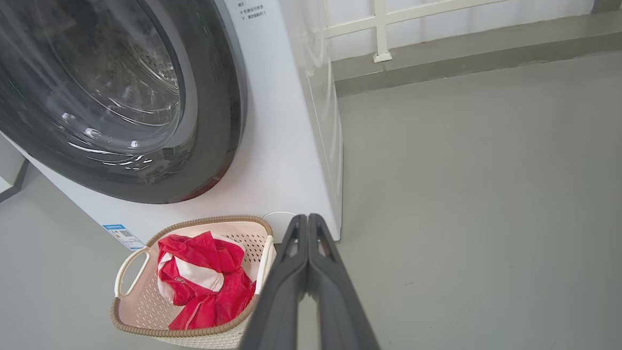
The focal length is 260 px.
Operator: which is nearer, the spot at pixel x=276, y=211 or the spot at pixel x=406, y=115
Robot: The spot at pixel x=276, y=211
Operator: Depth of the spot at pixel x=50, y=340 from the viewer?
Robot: About 55.6 centimetres
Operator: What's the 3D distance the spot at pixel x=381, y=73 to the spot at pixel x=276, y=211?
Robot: About 76.4 centimetres
